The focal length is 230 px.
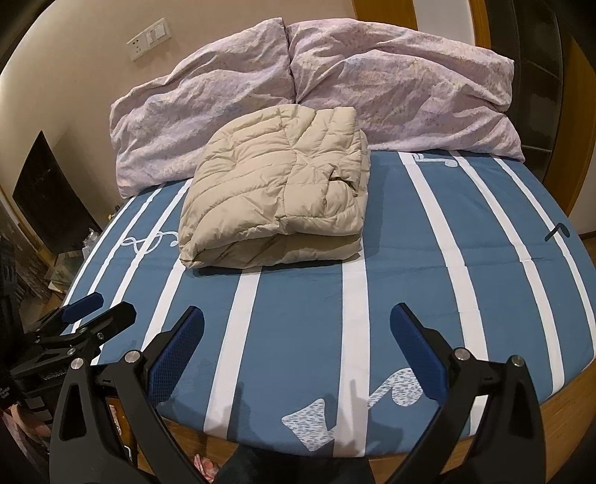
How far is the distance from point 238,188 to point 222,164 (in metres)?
0.10

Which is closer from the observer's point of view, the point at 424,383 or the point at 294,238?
the point at 424,383

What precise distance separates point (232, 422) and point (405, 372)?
0.18 meters

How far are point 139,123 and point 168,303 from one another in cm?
55.0

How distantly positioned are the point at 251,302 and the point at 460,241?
28.8 cm

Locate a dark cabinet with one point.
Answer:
(48, 194)

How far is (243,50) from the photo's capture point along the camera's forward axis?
1.265 feet

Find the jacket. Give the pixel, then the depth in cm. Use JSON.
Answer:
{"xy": [275, 194], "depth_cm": 26.5}

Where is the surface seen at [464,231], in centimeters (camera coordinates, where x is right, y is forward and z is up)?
(24.0, 26.6, 1.5)

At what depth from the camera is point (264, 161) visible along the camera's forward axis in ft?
1.02

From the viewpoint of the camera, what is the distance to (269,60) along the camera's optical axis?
0.41 metres

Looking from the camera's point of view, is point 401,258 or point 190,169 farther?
point 190,169

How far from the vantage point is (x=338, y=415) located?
0.529 feet

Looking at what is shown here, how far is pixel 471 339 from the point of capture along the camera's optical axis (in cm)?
17.2

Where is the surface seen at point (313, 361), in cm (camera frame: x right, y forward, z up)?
(1.6, 20.4, -11.8)

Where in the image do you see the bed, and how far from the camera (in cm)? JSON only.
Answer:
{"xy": [409, 282], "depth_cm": 23.8}

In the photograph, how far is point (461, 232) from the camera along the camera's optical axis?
267 mm

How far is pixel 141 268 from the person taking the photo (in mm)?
353

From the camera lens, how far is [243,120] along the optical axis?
376mm

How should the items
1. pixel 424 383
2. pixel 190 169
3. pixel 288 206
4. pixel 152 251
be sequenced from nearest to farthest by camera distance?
pixel 424 383, pixel 288 206, pixel 152 251, pixel 190 169
